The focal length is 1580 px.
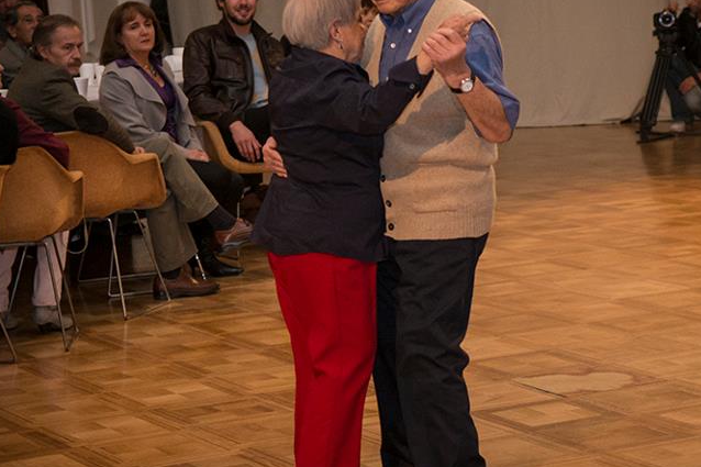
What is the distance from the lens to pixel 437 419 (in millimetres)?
3606

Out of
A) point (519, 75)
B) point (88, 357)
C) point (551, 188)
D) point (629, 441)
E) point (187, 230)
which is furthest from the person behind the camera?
point (519, 75)

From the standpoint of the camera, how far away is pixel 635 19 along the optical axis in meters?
14.4

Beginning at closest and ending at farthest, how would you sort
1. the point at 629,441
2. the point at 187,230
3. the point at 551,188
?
the point at 629,441 → the point at 187,230 → the point at 551,188

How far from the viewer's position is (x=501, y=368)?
523cm

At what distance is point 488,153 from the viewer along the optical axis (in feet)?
11.8

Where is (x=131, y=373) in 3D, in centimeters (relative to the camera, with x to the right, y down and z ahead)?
(-75, 48, 547)

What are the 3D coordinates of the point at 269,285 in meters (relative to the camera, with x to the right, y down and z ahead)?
(-0.36, 0.23, 7.05)

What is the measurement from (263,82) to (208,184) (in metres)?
0.67

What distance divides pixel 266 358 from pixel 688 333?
1.51m

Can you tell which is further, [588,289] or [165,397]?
[588,289]

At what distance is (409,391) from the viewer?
11.9 feet

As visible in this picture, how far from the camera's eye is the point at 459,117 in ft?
11.6

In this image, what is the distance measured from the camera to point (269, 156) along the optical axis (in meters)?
3.77

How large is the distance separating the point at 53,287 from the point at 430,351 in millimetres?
2933

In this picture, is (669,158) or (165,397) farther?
(669,158)

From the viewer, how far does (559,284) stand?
6671 mm

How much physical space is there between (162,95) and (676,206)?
3.17m

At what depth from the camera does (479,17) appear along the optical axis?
3.51 metres

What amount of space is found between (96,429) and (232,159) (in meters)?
3.27

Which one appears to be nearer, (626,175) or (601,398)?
(601,398)

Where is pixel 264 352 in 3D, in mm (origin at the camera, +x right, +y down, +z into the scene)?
(-309, 425, 5676)

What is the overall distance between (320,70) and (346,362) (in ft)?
2.21
